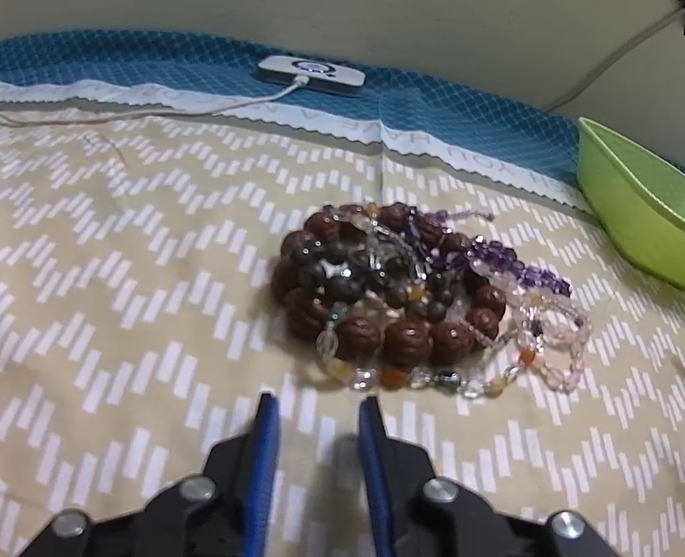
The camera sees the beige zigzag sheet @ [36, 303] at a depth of five inches.
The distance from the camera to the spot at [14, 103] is ten inches.
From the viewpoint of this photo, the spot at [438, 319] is six inches away.
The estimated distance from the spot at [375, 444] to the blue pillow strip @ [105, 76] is fifteen inches.
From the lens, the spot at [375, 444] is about four inches away.
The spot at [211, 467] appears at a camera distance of three inches.
